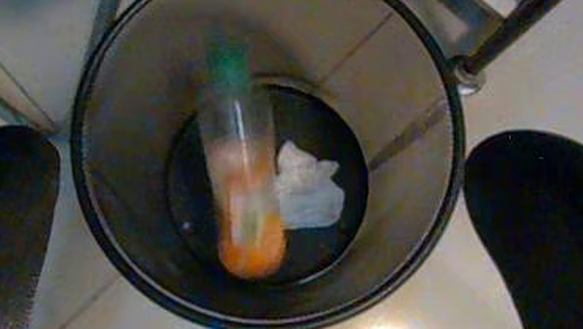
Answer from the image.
The longest measurement of the bottle located at [236, 115] is around 7.9 in.
The distance separating the bottle located at [236, 115] and the white tissue located at [313, 199] is roughly 5.2 in.
For the bottle located at [236, 115], the width is 2.4 in.
